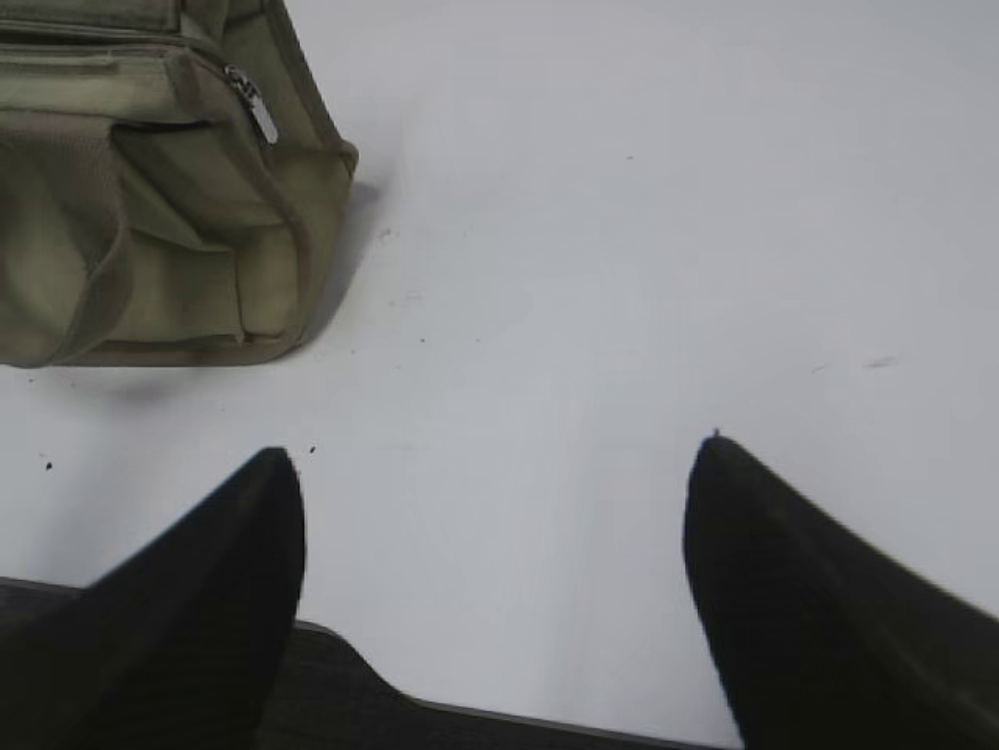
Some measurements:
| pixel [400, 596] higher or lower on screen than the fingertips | lower |
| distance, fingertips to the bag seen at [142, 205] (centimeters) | 31.6 |
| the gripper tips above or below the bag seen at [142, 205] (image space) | below |
